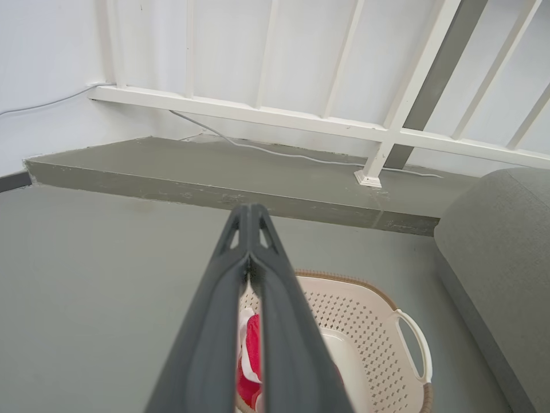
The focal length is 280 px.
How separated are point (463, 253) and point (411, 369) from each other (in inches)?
12.21

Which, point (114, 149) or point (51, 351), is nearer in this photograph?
point (51, 351)

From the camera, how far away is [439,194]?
0.994 meters

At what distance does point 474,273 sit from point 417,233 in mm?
313

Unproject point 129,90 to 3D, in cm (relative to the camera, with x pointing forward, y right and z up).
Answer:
(71.9, -40.2, 32.3)

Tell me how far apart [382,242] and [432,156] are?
1.665 ft

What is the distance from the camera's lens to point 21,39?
21.02 inches

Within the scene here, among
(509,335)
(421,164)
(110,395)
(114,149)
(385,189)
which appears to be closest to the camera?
(110,395)

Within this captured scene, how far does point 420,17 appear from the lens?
87.8cm

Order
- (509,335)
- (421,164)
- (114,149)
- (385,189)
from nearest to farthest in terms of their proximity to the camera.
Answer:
(509,335), (114,149), (385,189), (421,164)

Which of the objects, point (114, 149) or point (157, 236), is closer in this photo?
point (157, 236)

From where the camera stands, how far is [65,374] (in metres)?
0.419

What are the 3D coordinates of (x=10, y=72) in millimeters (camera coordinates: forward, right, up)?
(553, -616, 315)

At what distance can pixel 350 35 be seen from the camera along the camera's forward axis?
2.250 feet

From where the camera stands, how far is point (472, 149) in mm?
889

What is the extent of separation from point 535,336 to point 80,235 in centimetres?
90.3

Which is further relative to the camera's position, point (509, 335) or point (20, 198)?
point (20, 198)

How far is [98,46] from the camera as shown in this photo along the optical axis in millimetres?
655

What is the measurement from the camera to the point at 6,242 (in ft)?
1.852

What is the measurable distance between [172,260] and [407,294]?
0.567 m

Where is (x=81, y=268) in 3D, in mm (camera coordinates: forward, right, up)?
(567, -424, -138)

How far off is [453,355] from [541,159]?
71.1cm

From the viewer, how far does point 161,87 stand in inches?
32.89
